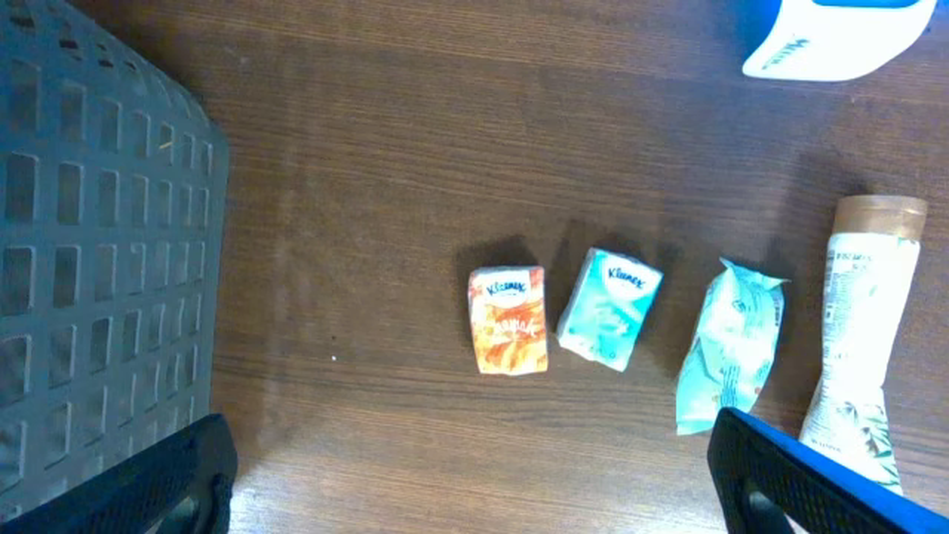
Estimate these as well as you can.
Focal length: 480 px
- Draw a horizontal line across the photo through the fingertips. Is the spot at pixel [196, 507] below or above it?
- The spot at pixel [196, 507] appears below the fingertips in the photo.
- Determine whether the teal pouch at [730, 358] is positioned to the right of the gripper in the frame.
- yes
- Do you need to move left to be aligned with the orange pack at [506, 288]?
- no
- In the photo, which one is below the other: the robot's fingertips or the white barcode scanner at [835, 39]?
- The robot's fingertips appear below the white barcode scanner at [835, 39] in the photo.
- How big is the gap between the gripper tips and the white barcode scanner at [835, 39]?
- Estimated at 35.3cm.
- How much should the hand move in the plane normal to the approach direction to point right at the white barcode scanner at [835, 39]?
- Move 22.6cm right and 7.0cm up.
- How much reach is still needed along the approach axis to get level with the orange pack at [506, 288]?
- Something like 23.2cm.
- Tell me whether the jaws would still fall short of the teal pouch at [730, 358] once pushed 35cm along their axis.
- no
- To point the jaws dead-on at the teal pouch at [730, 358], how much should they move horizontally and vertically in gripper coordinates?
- It's 17.2cm right and 12.5cm down.
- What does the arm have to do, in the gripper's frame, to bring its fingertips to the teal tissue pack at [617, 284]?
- Go 9.9cm right, 8.7cm down and 22.8cm forward.
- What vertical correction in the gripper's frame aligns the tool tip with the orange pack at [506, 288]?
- Move 9.2cm down.
